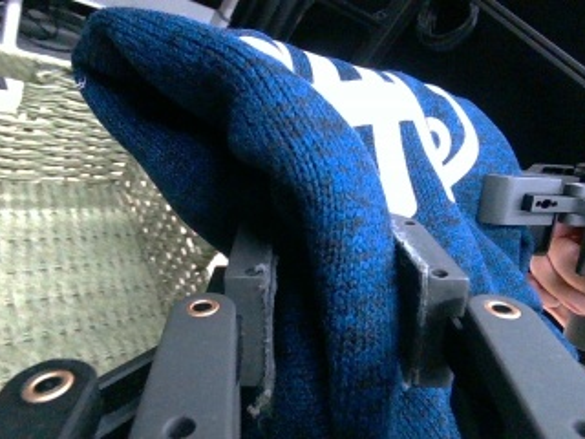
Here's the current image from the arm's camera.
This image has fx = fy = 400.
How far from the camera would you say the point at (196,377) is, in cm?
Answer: about 5.6 centimeters
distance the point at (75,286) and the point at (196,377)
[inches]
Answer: about 10.9 inches
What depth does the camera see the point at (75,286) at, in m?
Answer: about 0.290 meters
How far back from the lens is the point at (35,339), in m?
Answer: about 0.252 meters
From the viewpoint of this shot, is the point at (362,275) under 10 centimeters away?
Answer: yes
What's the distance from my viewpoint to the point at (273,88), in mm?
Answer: about 82 millimeters
